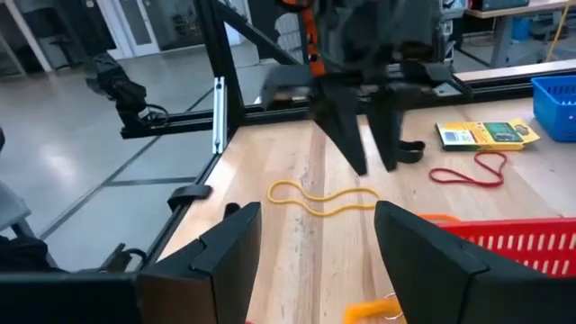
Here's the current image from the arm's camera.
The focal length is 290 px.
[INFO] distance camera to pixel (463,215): 31 centimeters
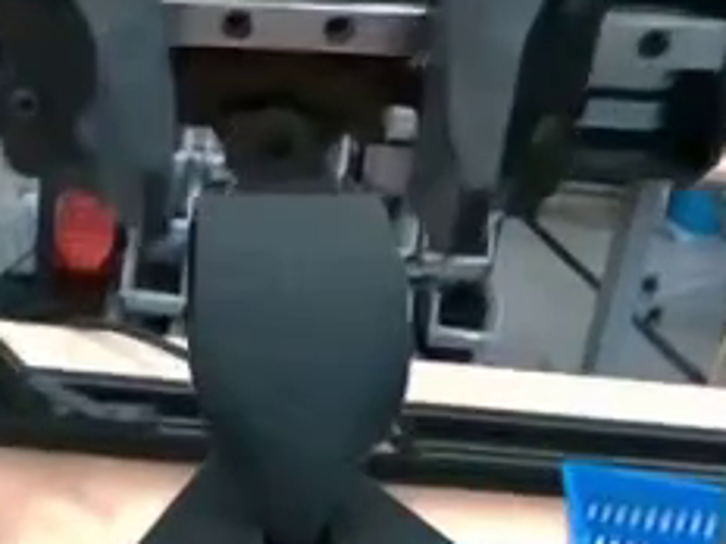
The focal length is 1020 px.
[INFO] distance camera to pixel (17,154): 19 centimeters
